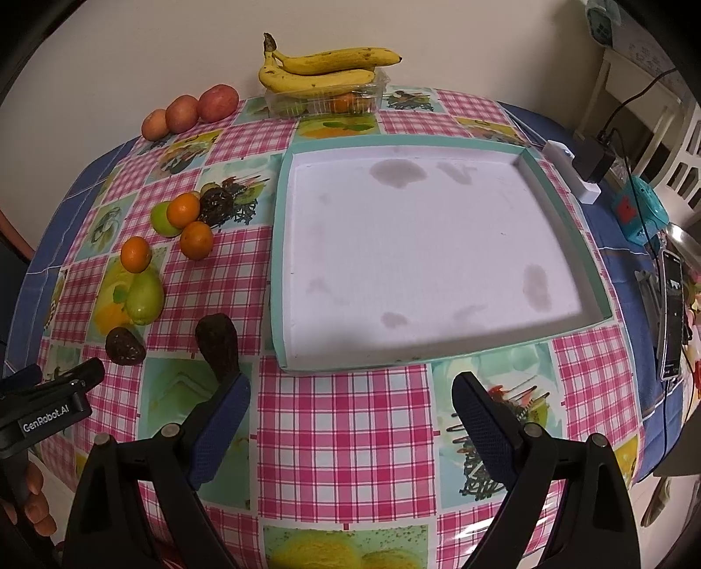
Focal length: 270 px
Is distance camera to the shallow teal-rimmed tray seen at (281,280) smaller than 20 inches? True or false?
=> true
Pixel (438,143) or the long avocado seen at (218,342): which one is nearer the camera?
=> the long avocado seen at (218,342)
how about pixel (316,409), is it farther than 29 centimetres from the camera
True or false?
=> false
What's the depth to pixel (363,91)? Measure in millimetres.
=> approx. 293 millimetres
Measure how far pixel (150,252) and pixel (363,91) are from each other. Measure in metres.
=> approx. 0.345 metres
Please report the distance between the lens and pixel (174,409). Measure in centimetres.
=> approx. 17.5 centimetres
